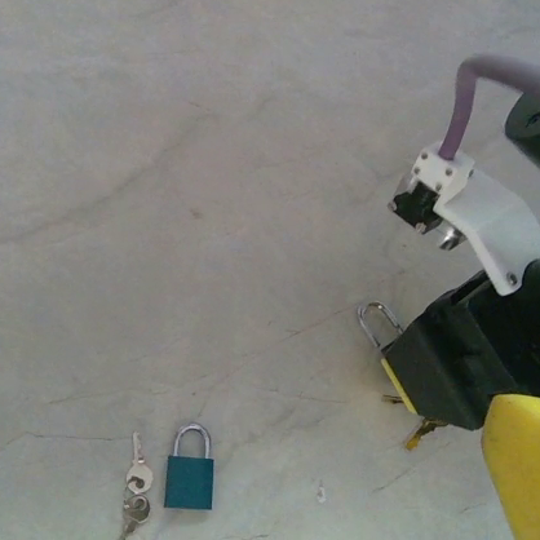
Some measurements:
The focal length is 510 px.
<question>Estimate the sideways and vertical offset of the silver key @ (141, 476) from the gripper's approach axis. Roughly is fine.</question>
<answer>left by 2 inches and down by 6 inches</answer>
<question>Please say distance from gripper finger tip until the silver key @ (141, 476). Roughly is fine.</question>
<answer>approximately 8 inches</answer>
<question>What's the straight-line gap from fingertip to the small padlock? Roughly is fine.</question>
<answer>approximately 8 inches</answer>
